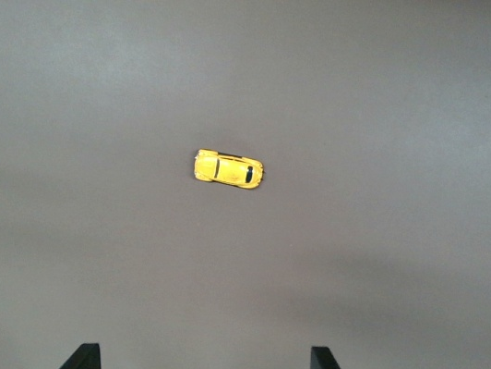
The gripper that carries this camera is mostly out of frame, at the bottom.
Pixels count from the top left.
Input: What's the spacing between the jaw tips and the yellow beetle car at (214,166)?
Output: about 16.1 inches
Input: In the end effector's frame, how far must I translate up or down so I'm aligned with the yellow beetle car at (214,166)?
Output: up by 4.0 inches
